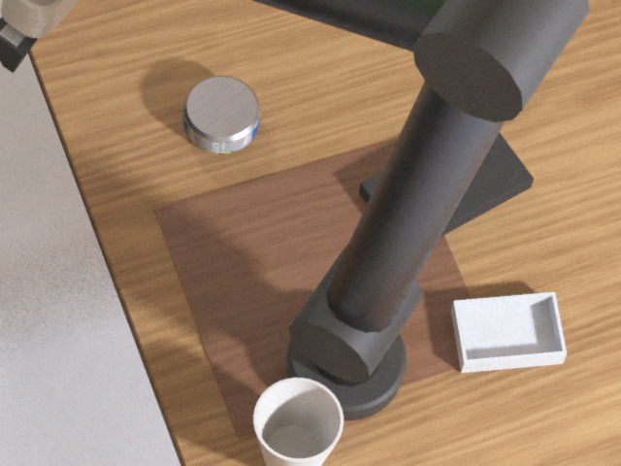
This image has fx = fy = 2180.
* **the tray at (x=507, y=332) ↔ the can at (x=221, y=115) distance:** 0.39 metres
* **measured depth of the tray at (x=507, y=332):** 2.34 metres
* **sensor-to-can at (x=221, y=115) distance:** 2.40 metres
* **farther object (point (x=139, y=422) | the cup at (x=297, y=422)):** point (x=139, y=422)
